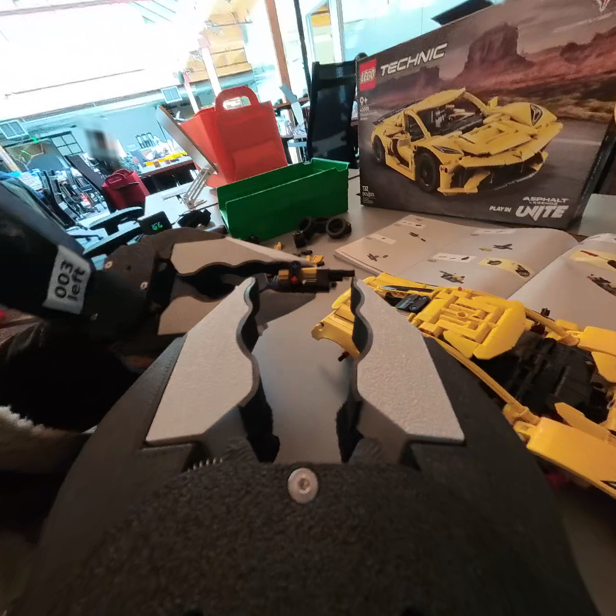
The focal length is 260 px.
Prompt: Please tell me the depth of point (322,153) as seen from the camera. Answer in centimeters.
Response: about 173.3 centimeters

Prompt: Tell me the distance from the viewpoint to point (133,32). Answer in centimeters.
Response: about 424.0 centimeters

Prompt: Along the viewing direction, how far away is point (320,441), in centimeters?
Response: about 20.8 centimeters

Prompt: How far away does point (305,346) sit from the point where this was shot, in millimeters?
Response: about 297 millimeters

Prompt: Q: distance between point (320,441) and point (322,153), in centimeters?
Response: about 190.6 centimeters

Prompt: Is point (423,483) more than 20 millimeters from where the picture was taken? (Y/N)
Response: Y

